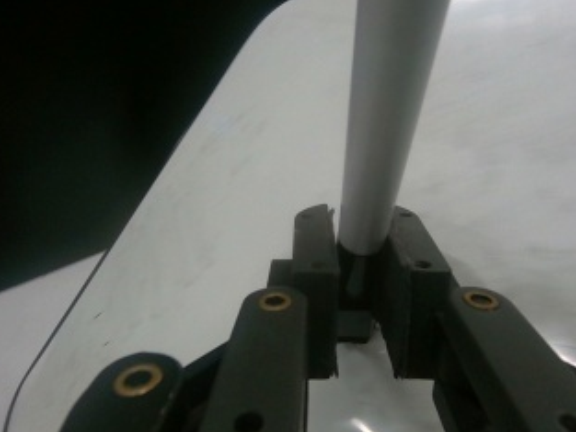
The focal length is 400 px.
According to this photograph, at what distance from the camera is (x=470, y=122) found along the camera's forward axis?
0.402 feet

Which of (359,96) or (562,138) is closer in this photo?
(359,96)

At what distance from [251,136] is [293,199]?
0.177 ft

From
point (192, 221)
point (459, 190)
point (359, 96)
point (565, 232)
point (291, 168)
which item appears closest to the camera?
point (359, 96)

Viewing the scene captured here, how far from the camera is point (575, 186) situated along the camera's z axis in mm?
95

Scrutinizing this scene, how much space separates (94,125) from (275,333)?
0.962ft

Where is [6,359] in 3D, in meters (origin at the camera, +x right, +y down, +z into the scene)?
(-0.211, 0.108, 0.316)

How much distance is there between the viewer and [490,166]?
0.367ft

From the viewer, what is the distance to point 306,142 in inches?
6.65

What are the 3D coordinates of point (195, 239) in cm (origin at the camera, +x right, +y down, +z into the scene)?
(-4.2, 1.1, 18.9)

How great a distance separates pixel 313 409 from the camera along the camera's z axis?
0.115 meters

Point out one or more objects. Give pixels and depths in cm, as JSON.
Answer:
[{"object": "whiteboard", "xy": [564, 142], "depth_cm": 10.1}]

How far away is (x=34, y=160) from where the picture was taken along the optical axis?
1.019ft

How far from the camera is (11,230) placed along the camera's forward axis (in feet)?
1.137

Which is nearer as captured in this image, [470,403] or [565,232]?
[470,403]

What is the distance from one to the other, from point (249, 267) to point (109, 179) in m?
0.227

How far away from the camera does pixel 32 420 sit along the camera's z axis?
0.690 feet
